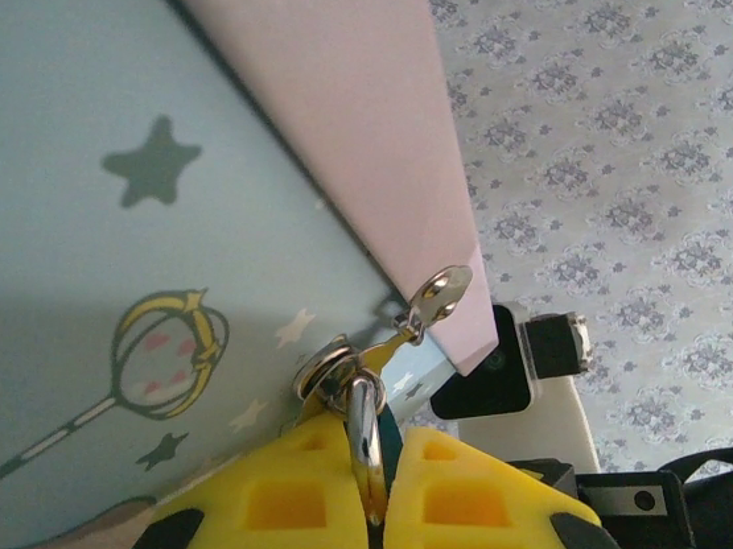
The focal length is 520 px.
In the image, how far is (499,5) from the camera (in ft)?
2.054

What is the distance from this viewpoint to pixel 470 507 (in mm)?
72

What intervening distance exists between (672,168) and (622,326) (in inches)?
7.38

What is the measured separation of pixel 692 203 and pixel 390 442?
620 mm

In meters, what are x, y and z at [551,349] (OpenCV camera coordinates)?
(0.068, 0.027, 0.191)

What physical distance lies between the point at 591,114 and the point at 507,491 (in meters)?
0.626

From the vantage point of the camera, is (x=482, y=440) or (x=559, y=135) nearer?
(x=482, y=440)

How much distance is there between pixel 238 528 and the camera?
6.1cm

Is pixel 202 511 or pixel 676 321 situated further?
pixel 676 321

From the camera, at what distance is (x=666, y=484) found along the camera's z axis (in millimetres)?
146

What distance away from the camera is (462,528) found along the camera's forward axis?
0.060m

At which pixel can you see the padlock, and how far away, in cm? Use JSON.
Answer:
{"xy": [362, 421], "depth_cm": 8.2}

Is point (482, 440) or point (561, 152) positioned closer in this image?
point (482, 440)

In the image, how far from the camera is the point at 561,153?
23.97 inches

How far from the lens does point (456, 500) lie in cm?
7.2

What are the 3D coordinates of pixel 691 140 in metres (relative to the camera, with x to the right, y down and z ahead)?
(0.365, -0.151, 0.578)

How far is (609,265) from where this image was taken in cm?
59.6

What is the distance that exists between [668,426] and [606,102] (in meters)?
0.376

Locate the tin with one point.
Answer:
(71,210)
